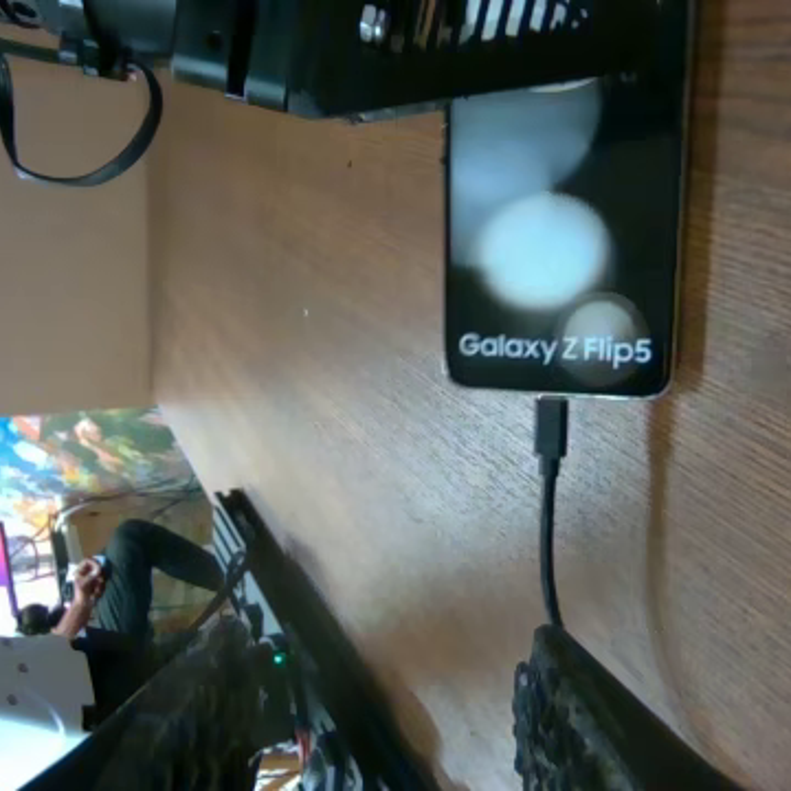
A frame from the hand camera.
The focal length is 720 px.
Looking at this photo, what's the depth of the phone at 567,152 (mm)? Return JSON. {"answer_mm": 211}
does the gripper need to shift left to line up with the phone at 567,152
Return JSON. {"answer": false}
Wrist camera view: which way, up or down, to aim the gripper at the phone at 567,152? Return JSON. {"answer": "up"}
